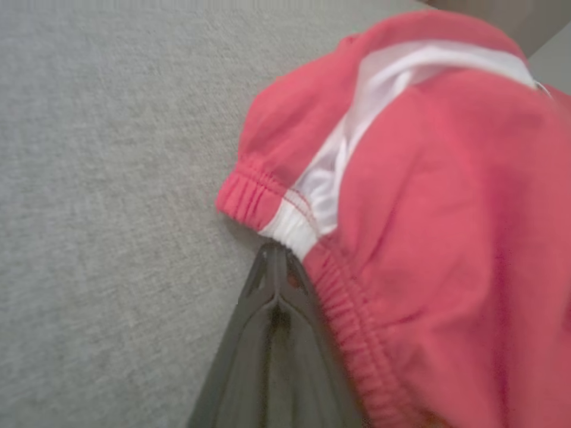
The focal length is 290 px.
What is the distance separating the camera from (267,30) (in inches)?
7.12

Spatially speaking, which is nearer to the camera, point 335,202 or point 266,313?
point 266,313

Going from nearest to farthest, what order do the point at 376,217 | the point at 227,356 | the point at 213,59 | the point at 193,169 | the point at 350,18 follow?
1. the point at 227,356
2. the point at 376,217
3. the point at 193,169
4. the point at 213,59
5. the point at 350,18

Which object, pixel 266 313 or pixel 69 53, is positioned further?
pixel 69 53

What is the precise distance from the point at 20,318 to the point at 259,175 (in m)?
0.08

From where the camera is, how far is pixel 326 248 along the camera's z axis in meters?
0.09

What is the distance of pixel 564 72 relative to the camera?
0.65 m

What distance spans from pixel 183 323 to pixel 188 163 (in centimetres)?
5.9

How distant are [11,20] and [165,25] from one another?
0.06 meters

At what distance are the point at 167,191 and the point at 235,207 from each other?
0.03 metres

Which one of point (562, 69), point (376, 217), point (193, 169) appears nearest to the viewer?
point (376, 217)

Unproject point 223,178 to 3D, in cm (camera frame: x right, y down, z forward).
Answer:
(-2.4, -1.4, 11.4)

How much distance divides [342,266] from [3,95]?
0.422 ft

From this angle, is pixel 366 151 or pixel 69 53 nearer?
pixel 366 151

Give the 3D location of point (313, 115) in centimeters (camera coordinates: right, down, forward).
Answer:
(0.9, -3.2, 9.7)

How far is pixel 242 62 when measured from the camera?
0.15 m

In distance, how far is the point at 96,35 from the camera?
0.12 m

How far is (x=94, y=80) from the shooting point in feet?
0.37

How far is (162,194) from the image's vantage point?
10.1 cm

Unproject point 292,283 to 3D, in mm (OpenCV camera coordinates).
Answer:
(2, 20, 84)

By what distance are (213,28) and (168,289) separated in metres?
0.14

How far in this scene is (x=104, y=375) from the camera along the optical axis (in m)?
0.07

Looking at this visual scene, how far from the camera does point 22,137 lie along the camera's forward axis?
0.09 meters
